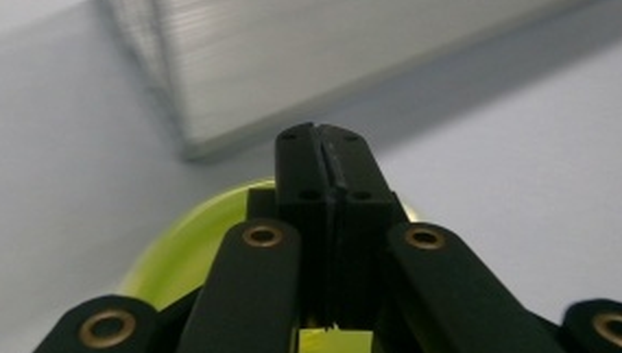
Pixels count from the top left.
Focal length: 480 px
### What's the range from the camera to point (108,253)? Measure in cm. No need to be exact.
Around 20cm

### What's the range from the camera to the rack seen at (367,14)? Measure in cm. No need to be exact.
Around 29cm

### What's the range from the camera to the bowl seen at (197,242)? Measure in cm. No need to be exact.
Around 15cm

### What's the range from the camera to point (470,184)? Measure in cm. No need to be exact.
Around 24cm

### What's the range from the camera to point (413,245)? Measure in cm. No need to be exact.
Around 8cm

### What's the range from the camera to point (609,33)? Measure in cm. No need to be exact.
Around 33cm

